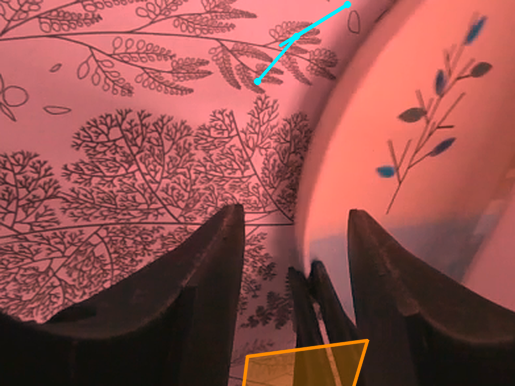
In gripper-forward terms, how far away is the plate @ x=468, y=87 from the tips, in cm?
Approx. 8.2cm
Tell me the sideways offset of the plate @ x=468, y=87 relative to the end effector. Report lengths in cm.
7.3cm to the right
